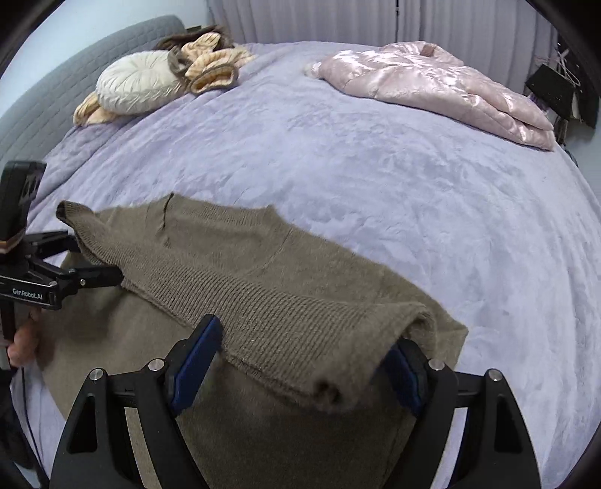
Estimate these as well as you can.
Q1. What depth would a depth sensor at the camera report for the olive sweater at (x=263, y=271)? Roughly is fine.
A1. 7 inches.

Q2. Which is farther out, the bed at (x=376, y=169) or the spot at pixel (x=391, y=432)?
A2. The bed at (x=376, y=169).

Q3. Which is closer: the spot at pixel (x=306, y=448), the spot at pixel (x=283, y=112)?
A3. The spot at pixel (x=306, y=448).

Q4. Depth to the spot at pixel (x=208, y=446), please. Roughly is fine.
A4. 4 inches.

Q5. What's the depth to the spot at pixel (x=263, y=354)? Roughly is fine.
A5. 4 inches.

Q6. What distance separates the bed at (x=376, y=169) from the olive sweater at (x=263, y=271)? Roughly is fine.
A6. 6 inches.

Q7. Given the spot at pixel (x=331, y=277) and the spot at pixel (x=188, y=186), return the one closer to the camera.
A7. The spot at pixel (x=331, y=277).

